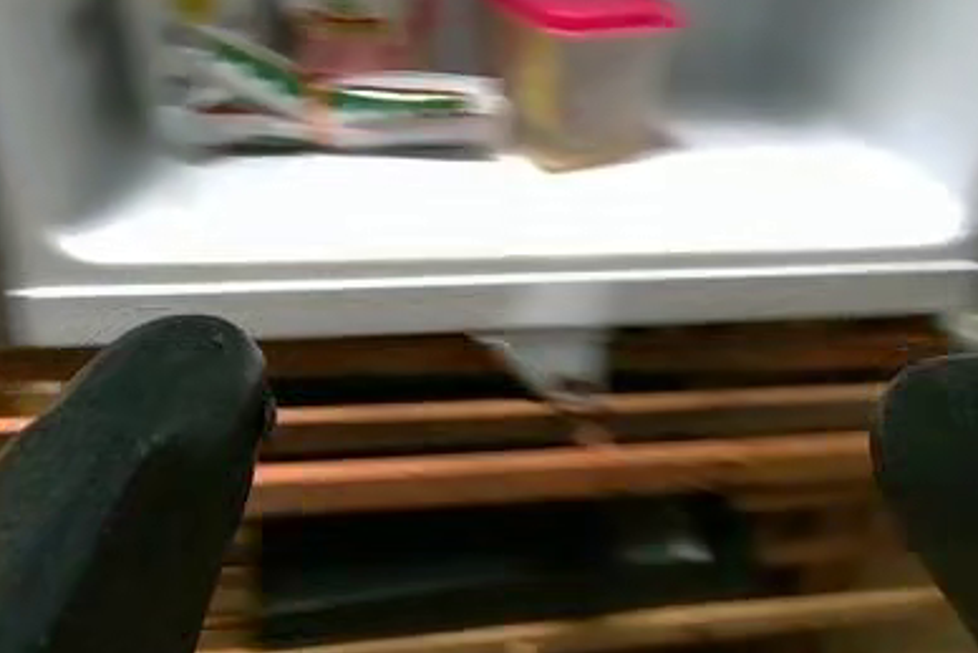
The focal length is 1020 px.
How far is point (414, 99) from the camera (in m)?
0.42
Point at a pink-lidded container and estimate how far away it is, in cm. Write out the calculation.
Location: (575, 46)
Opposite edges: (496, 65), (667, 57)
Span in the image = √((667 − 496)² + (65 − 57)²) = 171 px
Actual span ≈ 7.2 cm
Depth = focal length × actual span / span in the image = 1020 × 7.2 / 171 = 42.9 cm
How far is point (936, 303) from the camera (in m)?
0.42
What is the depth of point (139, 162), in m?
0.40
